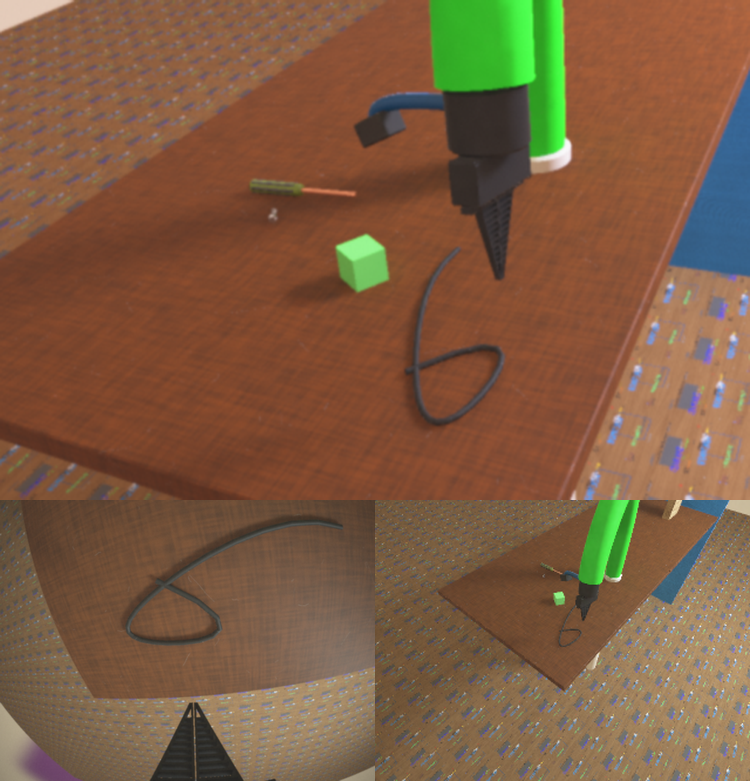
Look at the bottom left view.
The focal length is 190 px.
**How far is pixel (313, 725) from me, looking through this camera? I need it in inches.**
approx. 60.6 in

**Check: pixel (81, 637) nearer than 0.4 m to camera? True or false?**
true

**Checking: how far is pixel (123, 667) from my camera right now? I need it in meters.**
approx. 0.272 m

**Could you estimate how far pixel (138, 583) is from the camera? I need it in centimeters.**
approx. 20.9 cm

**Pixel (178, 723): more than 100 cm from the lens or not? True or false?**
true

